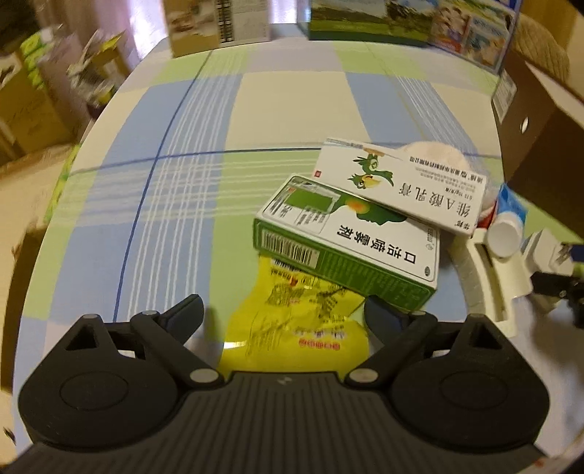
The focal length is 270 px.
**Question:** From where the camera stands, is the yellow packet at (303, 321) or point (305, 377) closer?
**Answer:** point (305, 377)

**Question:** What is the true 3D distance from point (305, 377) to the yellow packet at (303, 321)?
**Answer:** around 9.1 centimeters

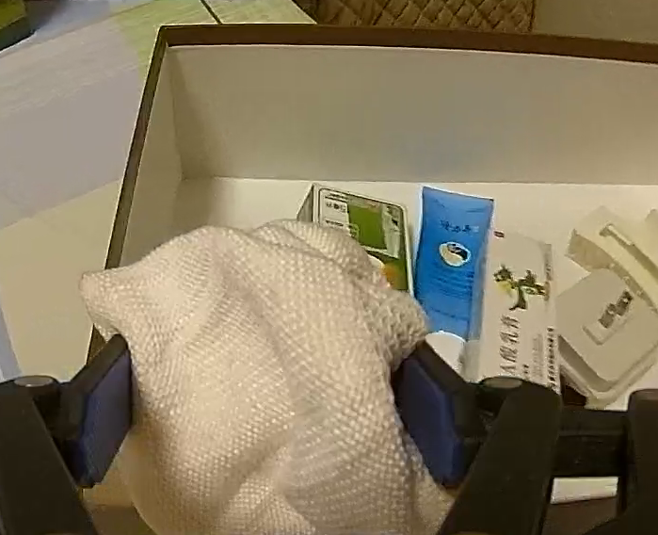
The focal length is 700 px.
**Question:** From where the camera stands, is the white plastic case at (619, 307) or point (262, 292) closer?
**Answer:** point (262, 292)

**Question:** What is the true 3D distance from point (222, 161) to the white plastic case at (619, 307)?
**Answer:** around 24.7 centimeters

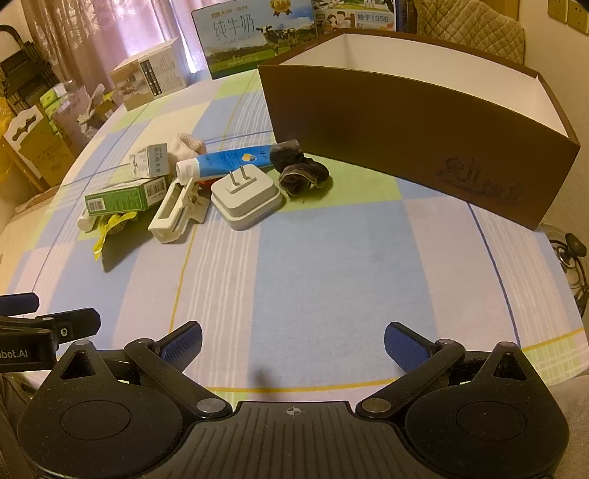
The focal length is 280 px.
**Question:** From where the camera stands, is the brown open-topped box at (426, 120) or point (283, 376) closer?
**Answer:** point (283, 376)

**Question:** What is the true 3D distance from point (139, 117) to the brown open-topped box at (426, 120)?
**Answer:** around 63.5 centimeters

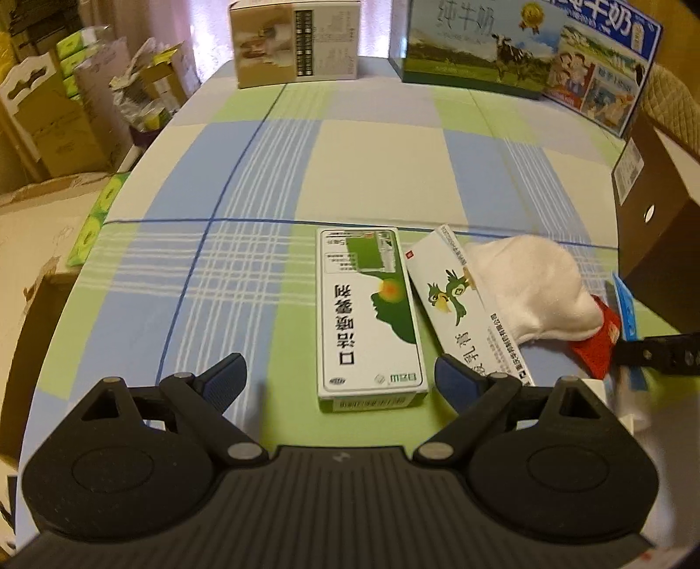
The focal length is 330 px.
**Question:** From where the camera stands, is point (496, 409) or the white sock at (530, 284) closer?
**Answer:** point (496, 409)

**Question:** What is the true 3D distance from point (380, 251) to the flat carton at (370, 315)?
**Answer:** around 4.7 centimeters

